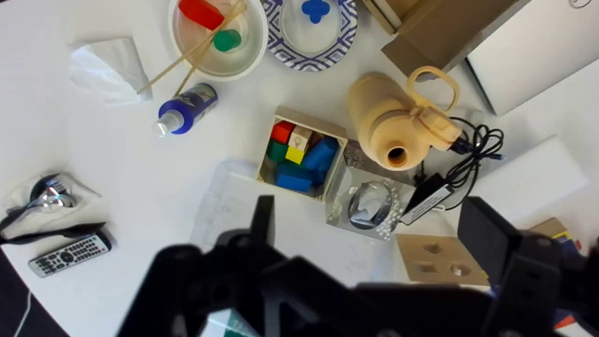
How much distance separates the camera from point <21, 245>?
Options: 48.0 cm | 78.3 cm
78.3 cm

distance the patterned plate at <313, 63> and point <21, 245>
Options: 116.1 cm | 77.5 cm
77.5 cm

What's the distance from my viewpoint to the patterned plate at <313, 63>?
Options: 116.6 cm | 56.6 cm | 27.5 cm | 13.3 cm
56.6 cm

